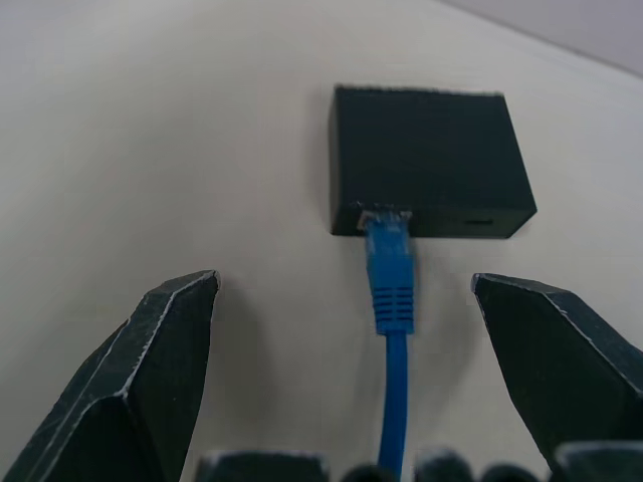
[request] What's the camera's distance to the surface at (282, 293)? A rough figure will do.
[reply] 11 centimeters
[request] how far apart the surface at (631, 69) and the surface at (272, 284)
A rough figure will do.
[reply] 19 centimeters
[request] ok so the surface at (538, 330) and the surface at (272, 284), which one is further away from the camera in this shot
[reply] the surface at (272, 284)
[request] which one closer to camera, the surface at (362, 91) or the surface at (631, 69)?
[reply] the surface at (362, 91)
